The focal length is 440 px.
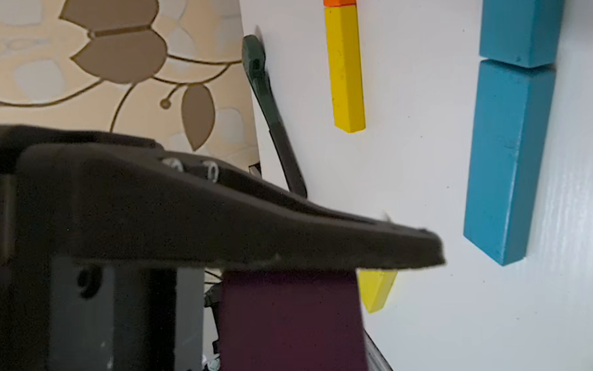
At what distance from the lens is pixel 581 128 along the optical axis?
6.64 inches

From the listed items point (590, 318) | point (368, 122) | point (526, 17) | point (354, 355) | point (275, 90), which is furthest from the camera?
point (275, 90)

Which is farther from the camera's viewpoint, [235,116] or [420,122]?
[235,116]

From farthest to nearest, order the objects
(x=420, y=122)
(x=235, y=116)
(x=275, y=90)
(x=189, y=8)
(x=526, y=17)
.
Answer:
(x=235, y=116)
(x=189, y=8)
(x=275, y=90)
(x=420, y=122)
(x=526, y=17)

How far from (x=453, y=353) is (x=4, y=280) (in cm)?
26.8

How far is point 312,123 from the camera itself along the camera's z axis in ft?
1.365

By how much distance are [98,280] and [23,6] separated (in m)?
0.632

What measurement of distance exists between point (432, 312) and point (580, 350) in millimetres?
112

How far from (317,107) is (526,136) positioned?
235 mm

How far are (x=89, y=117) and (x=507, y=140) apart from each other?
24.77 inches

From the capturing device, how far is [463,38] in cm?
21.4

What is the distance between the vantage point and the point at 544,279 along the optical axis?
205mm

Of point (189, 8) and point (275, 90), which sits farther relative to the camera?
point (189, 8)

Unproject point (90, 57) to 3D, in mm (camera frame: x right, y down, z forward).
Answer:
(-298, -174, 636)

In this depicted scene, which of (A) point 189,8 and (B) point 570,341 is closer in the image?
(B) point 570,341

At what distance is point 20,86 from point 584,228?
0.684 meters

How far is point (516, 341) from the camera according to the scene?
232mm

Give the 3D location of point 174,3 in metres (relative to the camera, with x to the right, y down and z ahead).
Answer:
(-0.181, -0.254, 0.650)

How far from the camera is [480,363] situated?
266 millimetres

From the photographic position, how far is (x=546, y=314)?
0.209 m

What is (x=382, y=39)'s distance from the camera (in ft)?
0.906

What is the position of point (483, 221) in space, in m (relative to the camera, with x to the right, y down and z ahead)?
(0.091, 0.016, 0.214)

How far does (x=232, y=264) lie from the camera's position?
0.096m
